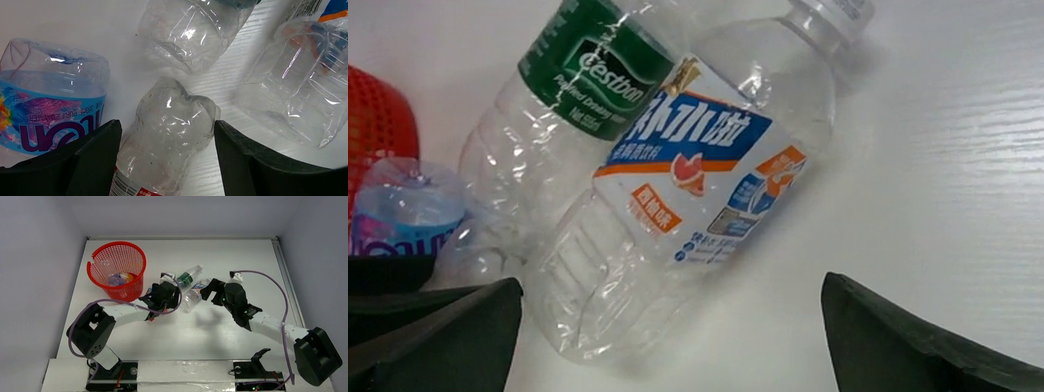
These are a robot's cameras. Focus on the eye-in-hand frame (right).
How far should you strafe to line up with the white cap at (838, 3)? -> It's 6.2 cm to the right.
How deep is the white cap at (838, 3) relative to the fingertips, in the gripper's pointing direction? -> About 10.9 cm, forward only.
